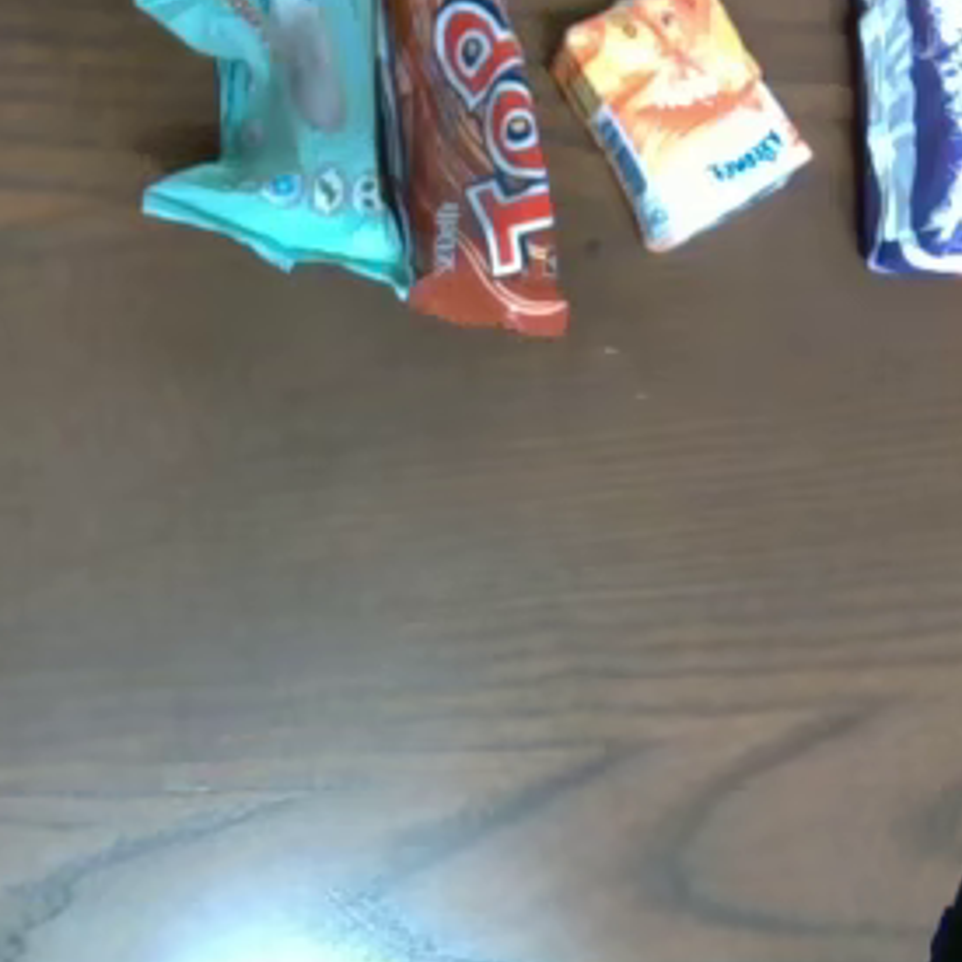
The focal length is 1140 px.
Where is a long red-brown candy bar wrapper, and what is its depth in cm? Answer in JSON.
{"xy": [470, 159], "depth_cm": 33.3}
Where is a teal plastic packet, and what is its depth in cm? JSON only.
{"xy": [267, 1], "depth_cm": 32.5}
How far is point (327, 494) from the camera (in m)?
0.36
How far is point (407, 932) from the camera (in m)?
0.35
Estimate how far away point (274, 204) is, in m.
0.32
